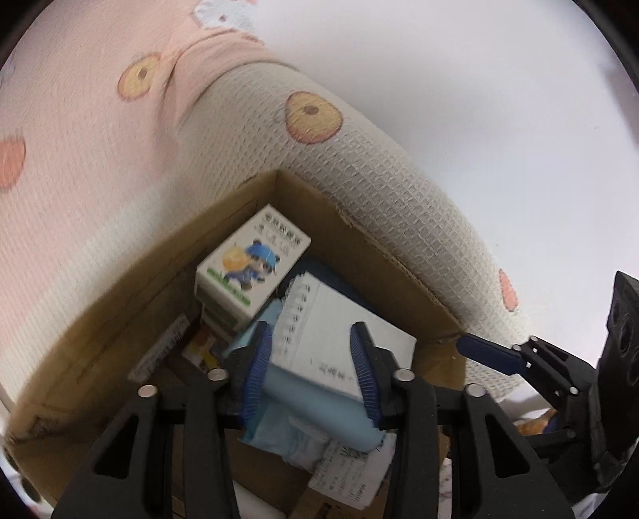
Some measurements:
**Question:** How much is the distance from pixel (321, 375) to pixel (368, 153)?
a: 0.291 m b: 0.103 m c: 0.173 m d: 0.061 m
**Answer:** c

**Question:** How much is the distance from pixel (488, 318) to pixel (308, 430)?
a: 0.142 m b: 0.304 m c: 0.208 m
**Answer:** c

**Question:** How much is the distance from pixel (462, 146) to pixel (268, 292)?
a: 0.127 m b: 0.271 m
**Answer:** b

**Question:** Check which of pixel (244, 471) and pixel (268, 292) is farther from the camera.
a: pixel (268, 292) b: pixel (244, 471)
**Answer:** b

**Question:** Which is nearer to the camera, would you say: pixel (321, 375) or pixel (488, 318)?
a: pixel (488, 318) b: pixel (321, 375)
**Answer:** b

**Question:** Depth of pixel (368, 153) from the viewer?
a: 0.184 m b: 0.278 m c: 0.122 m d: 0.080 m
**Answer:** a

**Question:** Pixel (462, 146) is how far from the camera?
a: 0.231 m b: 0.105 m
**Answer:** a

**Question:** How far does the camera sit from pixel (308, 430)?
a: 0.118 m b: 0.206 m
**Answer:** b

